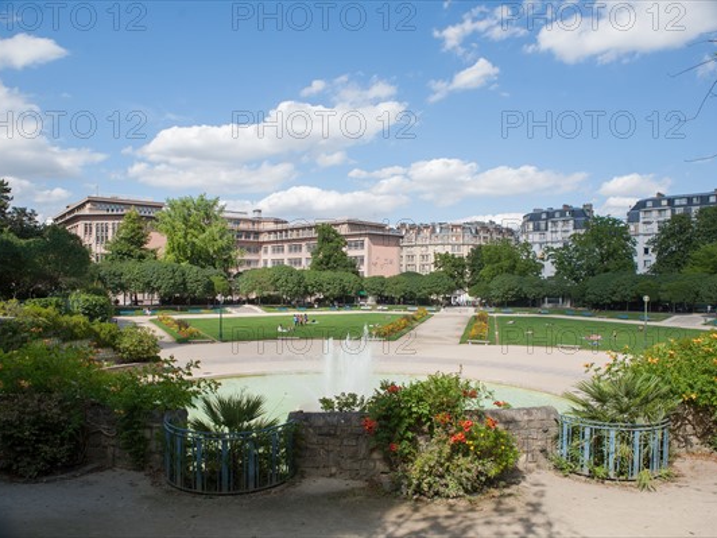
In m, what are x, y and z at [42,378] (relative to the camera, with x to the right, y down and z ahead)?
(-5.48, 1.89, 9.48)

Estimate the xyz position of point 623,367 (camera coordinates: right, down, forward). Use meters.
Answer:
(4.82, 1.79, 9.84)

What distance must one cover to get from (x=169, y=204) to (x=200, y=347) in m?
50.7

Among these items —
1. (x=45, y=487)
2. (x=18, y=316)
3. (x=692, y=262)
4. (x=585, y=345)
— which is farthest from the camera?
(x=692, y=262)

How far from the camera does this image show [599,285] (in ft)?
227

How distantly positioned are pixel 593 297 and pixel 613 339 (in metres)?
36.7

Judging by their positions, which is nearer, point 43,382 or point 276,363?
point 43,382

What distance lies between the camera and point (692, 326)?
47146 millimetres

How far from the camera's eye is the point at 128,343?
68.7 ft

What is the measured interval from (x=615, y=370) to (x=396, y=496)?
5121 mm

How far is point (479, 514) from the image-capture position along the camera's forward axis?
7.05 metres

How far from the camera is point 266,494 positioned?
768 centimetres

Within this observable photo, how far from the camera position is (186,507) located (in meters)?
7.20

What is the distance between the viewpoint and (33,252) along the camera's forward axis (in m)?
34.5

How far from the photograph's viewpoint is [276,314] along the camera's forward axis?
2408 inches

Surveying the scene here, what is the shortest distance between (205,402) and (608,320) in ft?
184

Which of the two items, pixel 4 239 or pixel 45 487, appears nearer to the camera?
pixel 45 487

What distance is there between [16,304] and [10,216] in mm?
39117

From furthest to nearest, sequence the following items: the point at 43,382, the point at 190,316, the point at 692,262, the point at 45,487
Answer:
the point at 692,262 > the point at 190,316 > the point at 43,382 > the point at 45,487

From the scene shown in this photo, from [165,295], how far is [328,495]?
64.4 meters

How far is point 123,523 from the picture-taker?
666 centimetres

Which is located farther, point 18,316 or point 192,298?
point 192,298

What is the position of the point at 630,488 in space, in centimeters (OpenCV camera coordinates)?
(400, 323, 796)
